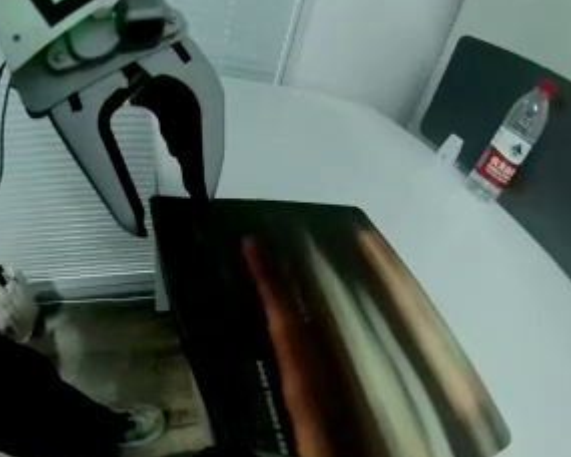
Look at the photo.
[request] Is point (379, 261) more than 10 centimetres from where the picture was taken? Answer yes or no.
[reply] Yes
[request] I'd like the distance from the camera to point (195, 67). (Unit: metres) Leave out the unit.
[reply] 0.187
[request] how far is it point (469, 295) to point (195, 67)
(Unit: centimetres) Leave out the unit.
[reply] 31.0
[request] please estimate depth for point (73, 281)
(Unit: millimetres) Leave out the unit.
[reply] 964
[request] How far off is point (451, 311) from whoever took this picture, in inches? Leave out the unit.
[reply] 10.0
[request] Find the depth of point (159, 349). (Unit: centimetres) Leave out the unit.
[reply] 99.9
